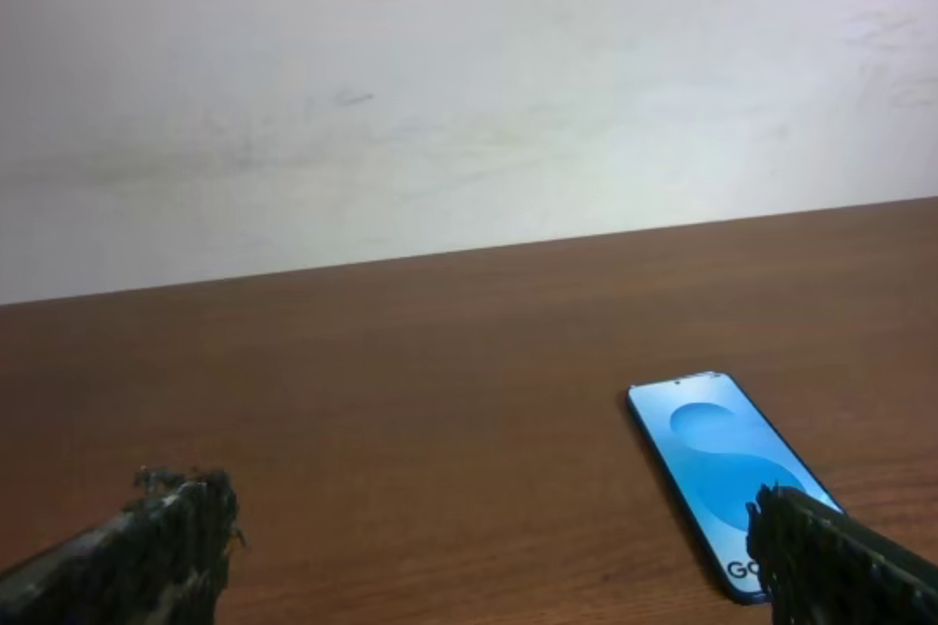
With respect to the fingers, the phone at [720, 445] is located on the right.
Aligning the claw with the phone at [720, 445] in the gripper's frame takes 0.128 m to the right and 0.145 m down.
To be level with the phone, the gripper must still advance 0.195 m.
